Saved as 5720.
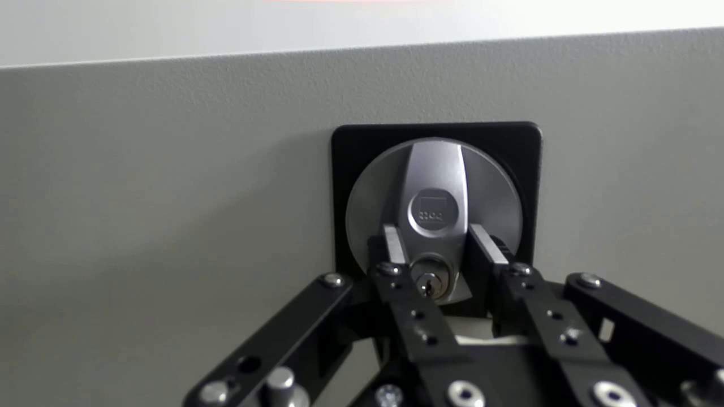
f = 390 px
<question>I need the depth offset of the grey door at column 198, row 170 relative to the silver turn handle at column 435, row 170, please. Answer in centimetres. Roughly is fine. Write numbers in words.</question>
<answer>four centimetres</answer>
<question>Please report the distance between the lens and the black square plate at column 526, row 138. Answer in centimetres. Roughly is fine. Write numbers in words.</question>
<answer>eighteen centimetres</answer>
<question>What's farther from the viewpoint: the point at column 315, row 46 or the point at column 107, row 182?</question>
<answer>the point at column 315, row 46</answer>
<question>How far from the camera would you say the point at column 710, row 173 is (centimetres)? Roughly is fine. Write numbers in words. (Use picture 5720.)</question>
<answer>eighteen centimetres</answer>
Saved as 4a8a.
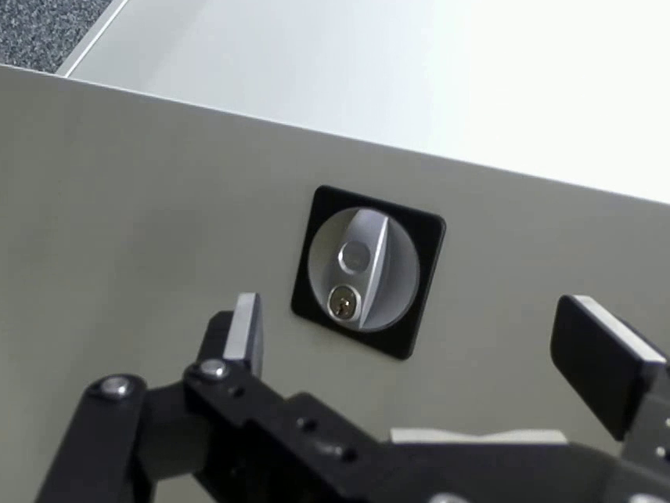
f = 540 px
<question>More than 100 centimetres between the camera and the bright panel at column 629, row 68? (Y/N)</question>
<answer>N</answer>
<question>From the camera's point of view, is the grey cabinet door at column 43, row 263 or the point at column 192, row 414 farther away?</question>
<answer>the grey cabinet door at column 43, row 263</answer>
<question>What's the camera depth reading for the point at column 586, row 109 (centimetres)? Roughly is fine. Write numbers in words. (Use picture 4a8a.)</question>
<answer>sixty-seven centimetres</answer>
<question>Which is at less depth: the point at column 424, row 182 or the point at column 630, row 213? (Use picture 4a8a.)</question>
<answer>the point at column 630, row 213</answer>
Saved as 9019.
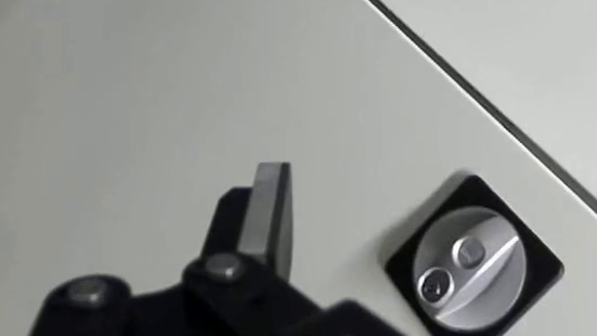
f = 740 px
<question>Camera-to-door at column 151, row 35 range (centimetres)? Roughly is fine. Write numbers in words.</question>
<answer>seventy-four centimetres</answer>
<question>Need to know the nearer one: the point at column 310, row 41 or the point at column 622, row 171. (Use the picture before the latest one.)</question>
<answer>the point at column 622, row 171</answer>
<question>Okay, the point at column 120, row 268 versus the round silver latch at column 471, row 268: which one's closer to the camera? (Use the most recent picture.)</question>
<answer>the round silver latch at column 471, row 268</answer>
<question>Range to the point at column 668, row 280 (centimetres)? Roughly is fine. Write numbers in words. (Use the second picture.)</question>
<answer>twenty-six centimetres</answer>
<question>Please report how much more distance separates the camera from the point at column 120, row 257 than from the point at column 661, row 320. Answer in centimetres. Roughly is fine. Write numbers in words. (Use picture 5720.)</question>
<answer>twelve centimetres</answer>
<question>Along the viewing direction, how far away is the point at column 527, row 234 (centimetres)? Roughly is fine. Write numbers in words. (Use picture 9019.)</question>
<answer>forty-three centimetres</answer>
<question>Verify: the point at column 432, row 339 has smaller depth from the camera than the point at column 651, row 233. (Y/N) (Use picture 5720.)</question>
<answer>Y</answer>
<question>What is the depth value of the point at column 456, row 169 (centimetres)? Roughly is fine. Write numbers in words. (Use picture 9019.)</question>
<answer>forty-eight centimetres</answer>
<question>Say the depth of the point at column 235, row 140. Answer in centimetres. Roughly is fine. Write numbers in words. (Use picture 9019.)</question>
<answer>sixty-one centimetres</answer>
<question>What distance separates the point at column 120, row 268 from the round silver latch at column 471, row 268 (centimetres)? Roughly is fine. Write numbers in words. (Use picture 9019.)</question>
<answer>thirty-three centimetres</answer>
